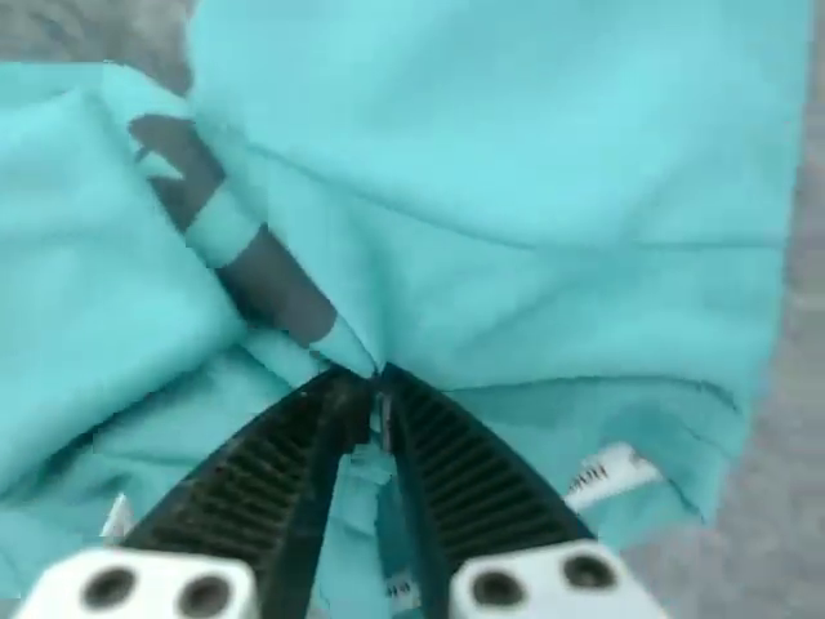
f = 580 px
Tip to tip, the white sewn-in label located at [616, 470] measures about 1.9 cm.
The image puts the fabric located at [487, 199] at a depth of 12.0 cm.
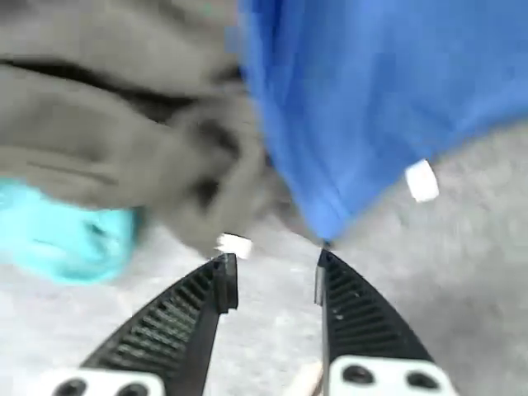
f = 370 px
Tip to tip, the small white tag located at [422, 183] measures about 2.1 cm.
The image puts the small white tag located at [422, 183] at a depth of 19.9 cm.
